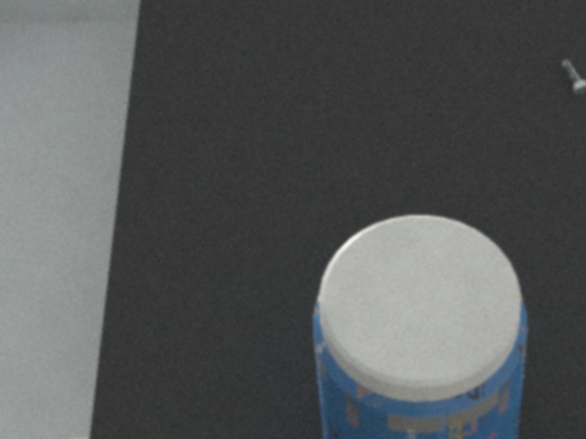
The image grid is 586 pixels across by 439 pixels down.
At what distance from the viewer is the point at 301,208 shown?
33.52 inches

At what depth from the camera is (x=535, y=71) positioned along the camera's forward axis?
2.920 ft

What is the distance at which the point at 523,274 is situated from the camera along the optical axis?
0.822 metres

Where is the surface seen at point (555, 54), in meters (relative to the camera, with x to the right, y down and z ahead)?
(0.135, -0.085, 0.896)

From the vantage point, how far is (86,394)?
92.4 centimetres

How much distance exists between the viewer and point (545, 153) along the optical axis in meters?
0.861

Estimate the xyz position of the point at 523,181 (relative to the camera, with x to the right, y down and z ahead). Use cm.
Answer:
(11.2, -1.9, 85.2)

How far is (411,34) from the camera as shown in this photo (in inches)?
35.78

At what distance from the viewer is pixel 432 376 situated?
2.136 feet

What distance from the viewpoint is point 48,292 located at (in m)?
0.961

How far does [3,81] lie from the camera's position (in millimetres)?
1048
